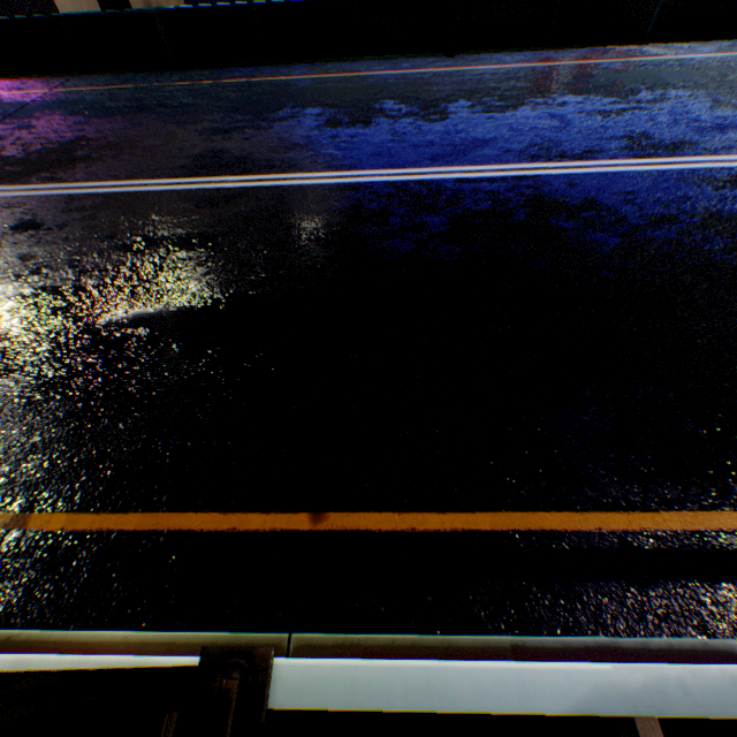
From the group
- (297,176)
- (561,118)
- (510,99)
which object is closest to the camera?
(297,176)

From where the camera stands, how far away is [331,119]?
27.1ft

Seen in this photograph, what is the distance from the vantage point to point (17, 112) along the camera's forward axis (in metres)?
9.79

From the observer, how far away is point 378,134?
7.62 m

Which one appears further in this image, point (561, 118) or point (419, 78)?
point (419, 78)

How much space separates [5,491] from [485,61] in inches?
544

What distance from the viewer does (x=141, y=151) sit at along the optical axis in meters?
7.64

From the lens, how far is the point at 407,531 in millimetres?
2838

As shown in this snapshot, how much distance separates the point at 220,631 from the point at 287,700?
1517 millimetres

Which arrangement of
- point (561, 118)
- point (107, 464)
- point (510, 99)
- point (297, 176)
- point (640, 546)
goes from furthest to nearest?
point (510, 99) → point (561, 118) → point (297, 176) → point (107, 464) → point (640, 546)

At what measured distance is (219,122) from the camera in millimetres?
8453

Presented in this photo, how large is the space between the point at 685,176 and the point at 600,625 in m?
6.98

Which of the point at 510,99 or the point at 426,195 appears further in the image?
the point at 510,99

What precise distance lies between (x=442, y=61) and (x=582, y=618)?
1341 cm

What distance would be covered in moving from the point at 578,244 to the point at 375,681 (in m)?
5.41

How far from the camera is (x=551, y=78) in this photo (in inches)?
366

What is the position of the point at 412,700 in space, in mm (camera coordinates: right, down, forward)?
(148, 1111, 1232)

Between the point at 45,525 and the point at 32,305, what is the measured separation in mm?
3182

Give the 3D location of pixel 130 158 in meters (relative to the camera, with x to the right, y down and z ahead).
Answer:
(-4.80, -4.25, 7.45)

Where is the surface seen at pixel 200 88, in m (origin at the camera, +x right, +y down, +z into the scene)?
(-4.63, -7.74, 10.17)

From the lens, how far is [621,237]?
5.04 meters

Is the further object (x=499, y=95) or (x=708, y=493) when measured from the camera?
(x=499, y=95)

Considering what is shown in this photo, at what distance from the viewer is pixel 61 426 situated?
3.57 m
